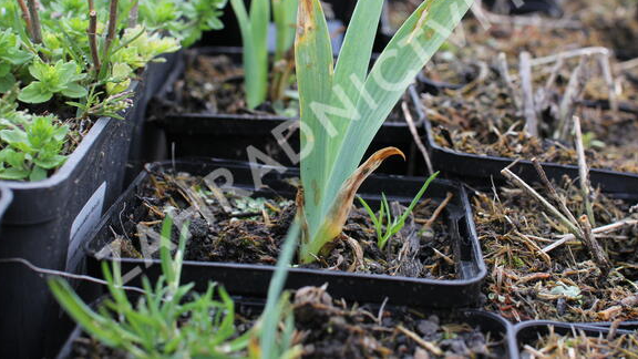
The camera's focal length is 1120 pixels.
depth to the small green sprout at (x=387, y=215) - 30.2 cm
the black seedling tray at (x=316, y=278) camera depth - 26.7 cm
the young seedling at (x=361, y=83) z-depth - 27.4 cm
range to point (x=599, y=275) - 29.8 cm
